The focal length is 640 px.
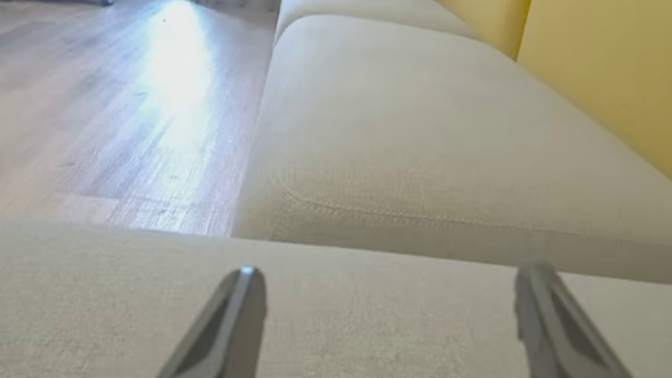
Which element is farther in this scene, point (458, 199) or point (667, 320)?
point (458, 199)

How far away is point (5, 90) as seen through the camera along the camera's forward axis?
180.3 cm

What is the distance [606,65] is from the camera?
114.4 centimetres

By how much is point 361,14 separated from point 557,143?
3.385 feet

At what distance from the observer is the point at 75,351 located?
319 millimetres

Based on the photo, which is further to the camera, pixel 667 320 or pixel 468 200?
pixel 468 200

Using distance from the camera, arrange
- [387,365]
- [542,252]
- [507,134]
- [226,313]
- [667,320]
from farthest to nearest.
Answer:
[507,134], [542,252], [667,320], [387,365], [226,313]

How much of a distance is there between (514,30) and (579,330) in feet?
5.72

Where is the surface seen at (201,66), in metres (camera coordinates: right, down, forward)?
(-0.474, -0.433, 2.341)

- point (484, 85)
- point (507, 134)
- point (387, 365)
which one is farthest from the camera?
point (484, 85)

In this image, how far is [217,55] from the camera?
256.0 centimetres

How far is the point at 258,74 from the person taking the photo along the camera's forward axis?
2.37 metres

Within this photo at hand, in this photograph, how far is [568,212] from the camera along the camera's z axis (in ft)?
2.15

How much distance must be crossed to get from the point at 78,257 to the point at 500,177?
0.44 metres

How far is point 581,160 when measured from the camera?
0.78 metres

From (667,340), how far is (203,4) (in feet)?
11.61

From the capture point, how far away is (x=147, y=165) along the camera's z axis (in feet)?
4.83

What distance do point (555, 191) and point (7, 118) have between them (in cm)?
141.5

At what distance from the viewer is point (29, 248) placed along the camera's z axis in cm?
41.8

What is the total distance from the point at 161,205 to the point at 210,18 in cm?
209.5

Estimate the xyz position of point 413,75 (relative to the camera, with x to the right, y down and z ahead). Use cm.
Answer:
(12.8, -18.4, 104.8)

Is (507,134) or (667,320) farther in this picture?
(507,134)

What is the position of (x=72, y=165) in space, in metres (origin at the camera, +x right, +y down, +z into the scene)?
(-0.567, -0.048, 1.418)
